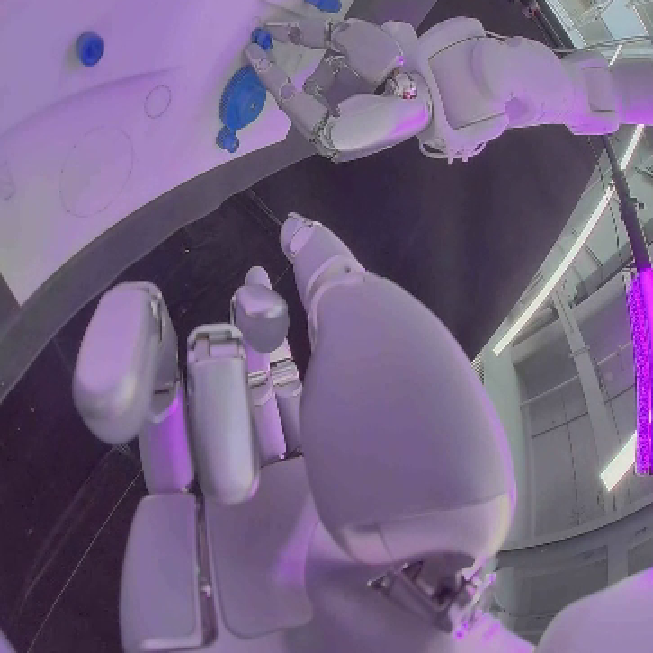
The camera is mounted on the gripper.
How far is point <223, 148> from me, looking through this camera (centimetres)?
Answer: 22.4 centimetres
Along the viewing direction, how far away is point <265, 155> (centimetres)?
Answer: 35.4 centimetres
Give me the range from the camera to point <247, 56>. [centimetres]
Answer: 15.9 centimetres
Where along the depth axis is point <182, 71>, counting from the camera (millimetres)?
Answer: 124 millimetres
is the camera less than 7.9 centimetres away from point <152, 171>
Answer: No
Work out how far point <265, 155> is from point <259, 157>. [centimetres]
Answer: 1.6 centimetres
